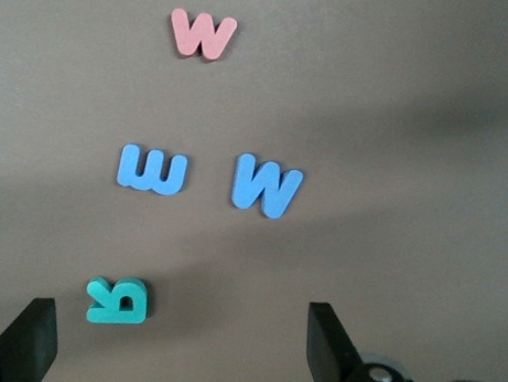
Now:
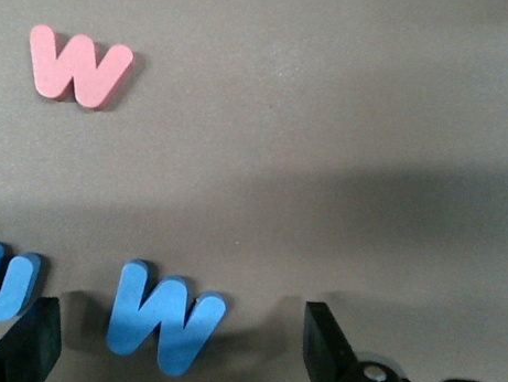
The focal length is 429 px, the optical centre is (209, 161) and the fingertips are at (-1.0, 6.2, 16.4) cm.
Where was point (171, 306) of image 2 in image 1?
[270, 178]
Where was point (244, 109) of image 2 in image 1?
[305, 53]
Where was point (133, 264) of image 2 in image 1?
[246, 154]
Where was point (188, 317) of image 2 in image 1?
[281, 183]
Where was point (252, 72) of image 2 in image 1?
[309, 28]
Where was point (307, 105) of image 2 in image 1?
[345, 46]
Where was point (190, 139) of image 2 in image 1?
[273, 75]
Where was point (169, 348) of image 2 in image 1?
[270, 202]
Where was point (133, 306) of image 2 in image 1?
[248, 179]
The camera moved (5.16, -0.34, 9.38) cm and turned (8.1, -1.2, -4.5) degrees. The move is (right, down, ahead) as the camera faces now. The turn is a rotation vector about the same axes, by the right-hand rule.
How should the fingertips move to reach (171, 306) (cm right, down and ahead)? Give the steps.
Match in image 1: (270, 178)
Lens distortion: small
With the camera's turn undone = (270, 178) rotated by (-8.1, 1.2, 4.5) degrees = (276, 245)
Parallax in x = 276 - 171 = 105 px
Pixels from centre = 276 - 209 = 67 px
Depth = (focal length * move right - pixels from centre * move ahead) / parallax = (429 * 5.16 - 67 * 9.38) / 105 = (2213.64 - 628.46) / 105 = 1585.18 / 105 = 15.1 cm
Right of the camera = (x - centre x) * depth / focal length = (171 - 209) * 15.1 / 429 = -1.3 cm
Down from the camera = (y - centre y) * depth / focal length = (306 - 161) * 15.1 / 429 = 5.1 cm
From the fingertips = (right, down, depth) - fingertips = (-1.3, 5.1, 15.1) - (-1.0, 6.2, 16.4) = (-0.3, -1.1, -1.3) cm
Between the fingers? maybe
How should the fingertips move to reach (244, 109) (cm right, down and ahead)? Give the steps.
Match in image 1: (305, 53)
Lens distortion: small
With the camera's turn undone = (305, 53) rotated by (-8.1, 1.2, 4.5) degrees = (318, 123)
Parallax in x = 318 - 244 = 74 px
Pixels from centre = 318 - 209 = 109 px
Depth = (focal length * move right - pixels from centre * move ahead) / parallax = (429 * 5.16 - 109 * 9.38) / 74 = (2213.64 - 1022.42) / 74 = 1191.22 / 74 = 16.1 cm
Right of the camera = (x - centre x) * depth / focal length = (244 - 209) * 16.1 / 429 = 1.3 cm
Down from the camera = (y - centre y) * depth / focal length = (109 - 161) * 16.1 / 429 = -2.0 cm
From the fingertips = (right, down, depth) - fingertips = (1.3, -2.0, 16.1) - (-1.0, 6.2, 16.4) = (2.3, -8.2, -0.3) cm
Between the fingers? no
